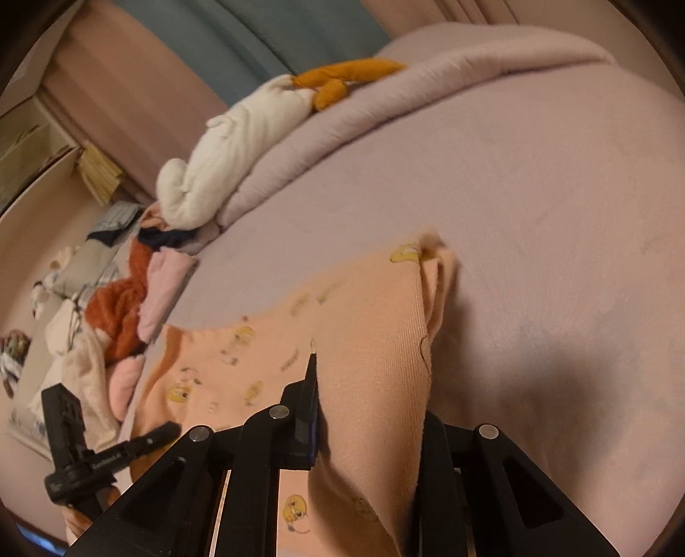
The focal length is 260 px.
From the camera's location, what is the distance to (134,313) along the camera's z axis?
1.901 ft

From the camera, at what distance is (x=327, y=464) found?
71 millimetres

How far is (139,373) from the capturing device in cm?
51.4

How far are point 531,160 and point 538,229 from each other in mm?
103

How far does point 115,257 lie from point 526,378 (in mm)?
1252

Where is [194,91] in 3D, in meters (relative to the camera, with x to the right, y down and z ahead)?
(-0.748, -1.027, 0.890)

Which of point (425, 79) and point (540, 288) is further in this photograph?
point (425, 79)

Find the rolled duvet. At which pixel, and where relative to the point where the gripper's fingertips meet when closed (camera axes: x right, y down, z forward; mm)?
[428, 86], offset (160, -427, 237)

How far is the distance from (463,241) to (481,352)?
98mm

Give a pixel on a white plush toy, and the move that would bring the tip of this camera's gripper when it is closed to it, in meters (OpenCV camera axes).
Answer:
[231, 146], offset (-0.267, -0.392, 0.397)

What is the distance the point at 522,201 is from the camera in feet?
0.59

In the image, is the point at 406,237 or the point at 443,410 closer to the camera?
the point at 443,410

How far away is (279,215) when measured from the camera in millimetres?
469

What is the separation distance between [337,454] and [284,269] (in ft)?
0.96

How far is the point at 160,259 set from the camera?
0.64 m

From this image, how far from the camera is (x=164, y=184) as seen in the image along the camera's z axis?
0.55 metres

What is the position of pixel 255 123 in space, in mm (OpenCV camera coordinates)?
(-217, -425, 536)

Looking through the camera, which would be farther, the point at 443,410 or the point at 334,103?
the point at 334,103

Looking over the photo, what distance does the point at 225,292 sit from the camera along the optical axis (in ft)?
1.38
